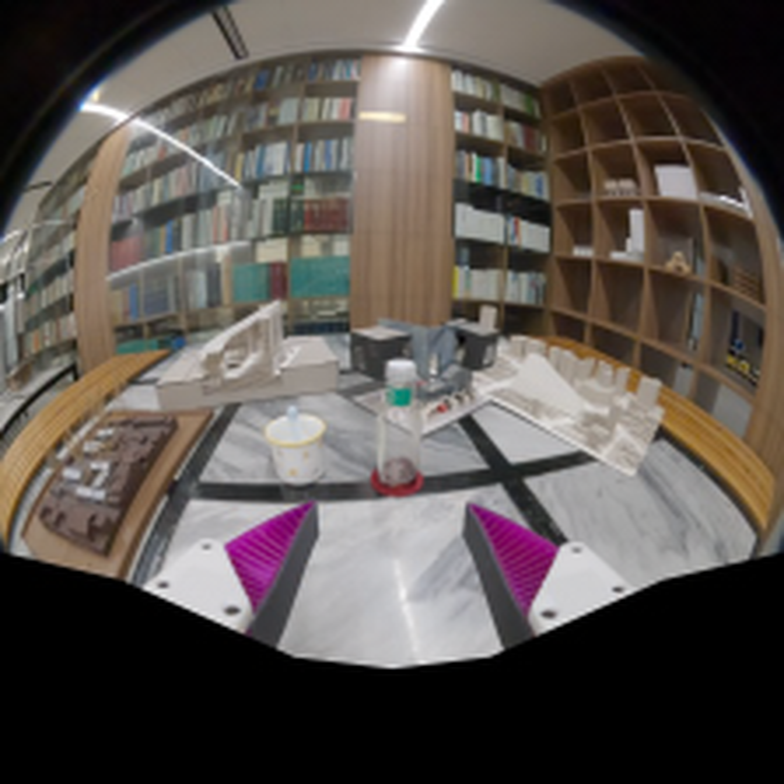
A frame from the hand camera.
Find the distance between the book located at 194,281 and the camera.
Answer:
Roughly 1867 millimeters from the viewpoint.
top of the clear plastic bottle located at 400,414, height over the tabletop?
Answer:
It reaches 209 millimeters.
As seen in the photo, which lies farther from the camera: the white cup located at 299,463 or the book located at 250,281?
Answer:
The book, I'd say.
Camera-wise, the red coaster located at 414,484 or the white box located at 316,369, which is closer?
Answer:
The red coaster is closer to the camera.
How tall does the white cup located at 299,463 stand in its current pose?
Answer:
Its top is 93 millimeters up.
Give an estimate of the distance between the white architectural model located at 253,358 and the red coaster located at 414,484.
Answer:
Roughly 561 millimeters.
